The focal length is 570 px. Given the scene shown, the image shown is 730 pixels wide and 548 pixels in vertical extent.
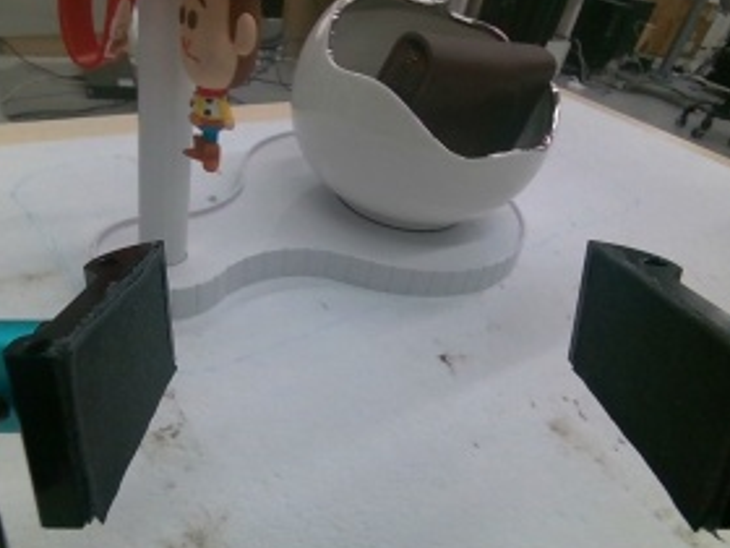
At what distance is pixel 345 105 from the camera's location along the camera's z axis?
9.88 inches

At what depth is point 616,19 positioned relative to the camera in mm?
3504

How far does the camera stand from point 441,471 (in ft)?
0.649

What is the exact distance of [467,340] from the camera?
0.260m

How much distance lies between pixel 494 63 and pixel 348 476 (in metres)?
0.191

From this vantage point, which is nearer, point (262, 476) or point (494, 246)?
point (262, 476)

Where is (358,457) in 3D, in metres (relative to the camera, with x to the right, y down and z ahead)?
(-0.003, 0.063, 0.194)

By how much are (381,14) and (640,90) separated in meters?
3.929

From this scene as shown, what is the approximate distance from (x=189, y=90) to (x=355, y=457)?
14.2cm

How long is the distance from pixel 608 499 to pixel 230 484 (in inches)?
5.19

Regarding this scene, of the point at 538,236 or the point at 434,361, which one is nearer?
the point at 434,361

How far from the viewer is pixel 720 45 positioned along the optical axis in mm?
3586

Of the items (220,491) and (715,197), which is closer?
(220,491)

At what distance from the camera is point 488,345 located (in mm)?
261

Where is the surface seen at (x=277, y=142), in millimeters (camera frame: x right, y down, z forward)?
(-58, -86, 366)

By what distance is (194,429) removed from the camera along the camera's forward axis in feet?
0.612

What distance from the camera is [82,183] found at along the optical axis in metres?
0.295
